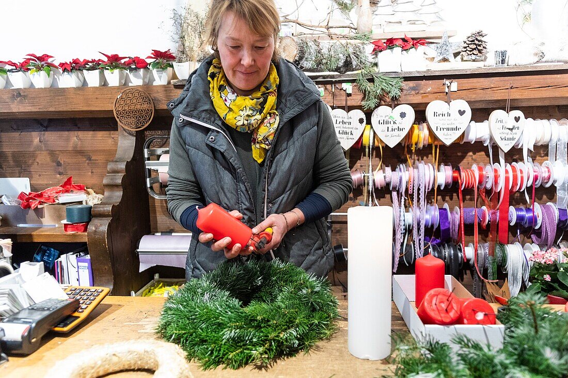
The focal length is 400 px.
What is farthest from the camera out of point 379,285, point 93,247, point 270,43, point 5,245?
point 93,247

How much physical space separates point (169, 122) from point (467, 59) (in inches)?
69.2

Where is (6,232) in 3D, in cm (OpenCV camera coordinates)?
(-151, 24, 216)

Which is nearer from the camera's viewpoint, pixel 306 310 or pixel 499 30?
pixel 306 310

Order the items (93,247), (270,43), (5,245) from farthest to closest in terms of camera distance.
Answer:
(93,247) > (5,245) > (270,43)

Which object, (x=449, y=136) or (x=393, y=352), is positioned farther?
(x=449, y=136)

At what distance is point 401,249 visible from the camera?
7.76 ft

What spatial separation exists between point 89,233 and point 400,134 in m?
1.74

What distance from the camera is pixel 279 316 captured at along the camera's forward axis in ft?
2.57

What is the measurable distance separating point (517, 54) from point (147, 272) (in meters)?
2.47

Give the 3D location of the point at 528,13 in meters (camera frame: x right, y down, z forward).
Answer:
(1.43, -1.02, 2.32)

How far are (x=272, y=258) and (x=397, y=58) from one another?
1.39 meters

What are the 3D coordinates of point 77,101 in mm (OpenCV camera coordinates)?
(-1192, -504, 2301)

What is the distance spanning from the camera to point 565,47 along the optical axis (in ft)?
6.77

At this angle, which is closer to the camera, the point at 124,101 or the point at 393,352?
the point at 393,352

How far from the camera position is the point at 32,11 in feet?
8.49

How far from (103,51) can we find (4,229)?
1248 millimetres

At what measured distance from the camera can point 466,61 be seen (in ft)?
6.98

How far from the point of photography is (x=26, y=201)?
88.5 inches

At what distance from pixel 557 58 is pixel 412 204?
3.49ft

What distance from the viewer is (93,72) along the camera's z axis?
2.28 metres

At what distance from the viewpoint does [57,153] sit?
2.62 metres

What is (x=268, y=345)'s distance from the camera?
0.76 m
